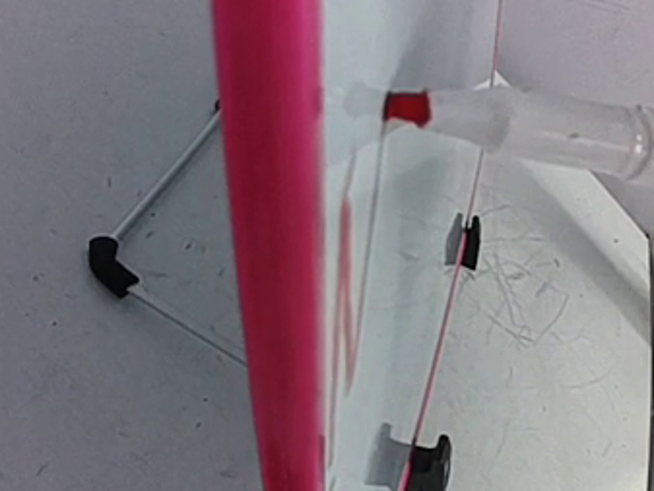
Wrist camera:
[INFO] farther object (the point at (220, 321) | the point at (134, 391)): point at (220, 321)
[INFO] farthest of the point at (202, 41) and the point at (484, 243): point at (484, 243)
